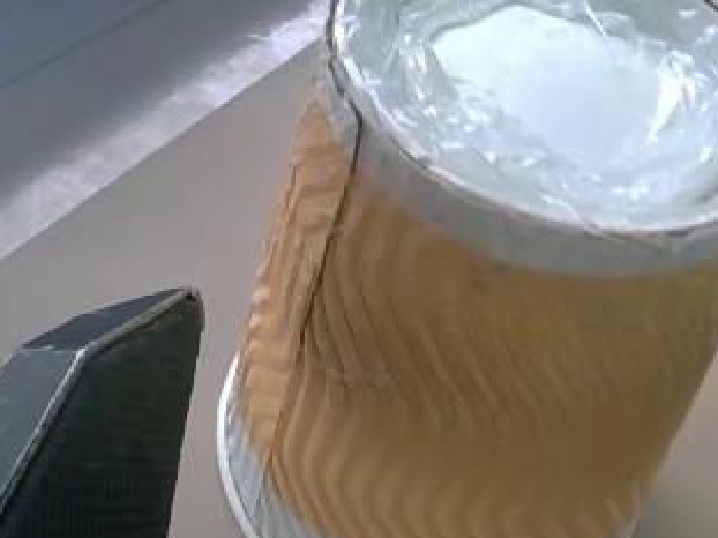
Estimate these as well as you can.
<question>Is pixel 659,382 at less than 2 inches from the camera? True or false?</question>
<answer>false</answer>
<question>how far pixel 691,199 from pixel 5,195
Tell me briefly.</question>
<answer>The direct distance between pixel 691,199 and pixel 5,195 works out to 5.6 inches.</answer>
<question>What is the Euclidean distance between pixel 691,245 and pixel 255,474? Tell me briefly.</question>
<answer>Between pixel 691,245 and pixel 255,474, the distance is 2.9 inches.</answer>
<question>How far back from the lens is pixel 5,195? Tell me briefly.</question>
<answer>The range from the camera to pixel 5,195 is 7.5 inches.</answer>
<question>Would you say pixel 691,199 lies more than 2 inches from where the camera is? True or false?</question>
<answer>true</answer>
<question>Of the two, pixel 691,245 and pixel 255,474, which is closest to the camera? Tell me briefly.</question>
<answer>Comparing pixel 691,245 and pixel 255,474, the smaller distance from the camera belongs to pixel 691,245.</answer>
